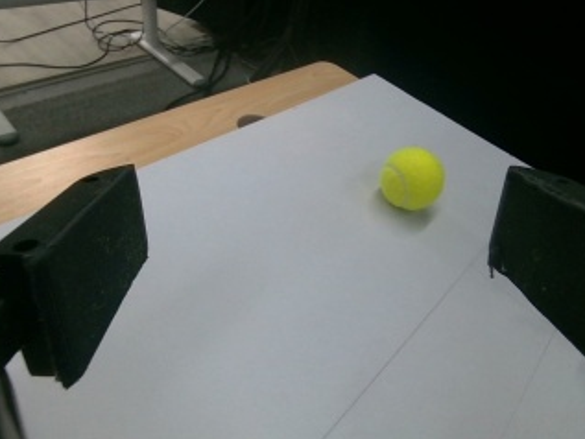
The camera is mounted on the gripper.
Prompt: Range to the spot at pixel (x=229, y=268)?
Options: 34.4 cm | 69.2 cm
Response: 34.4 cm

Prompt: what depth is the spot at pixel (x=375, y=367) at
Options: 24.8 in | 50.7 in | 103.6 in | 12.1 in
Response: 12.1 in

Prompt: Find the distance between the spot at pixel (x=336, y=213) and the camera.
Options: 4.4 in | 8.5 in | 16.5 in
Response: 16.5 in

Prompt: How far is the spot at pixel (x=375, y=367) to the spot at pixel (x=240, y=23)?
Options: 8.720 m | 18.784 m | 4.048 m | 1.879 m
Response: 1.879 m

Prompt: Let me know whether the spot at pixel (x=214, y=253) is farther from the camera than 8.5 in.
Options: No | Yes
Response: Yes

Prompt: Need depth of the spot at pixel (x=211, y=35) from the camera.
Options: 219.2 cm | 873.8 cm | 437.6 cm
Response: 219.2 cm

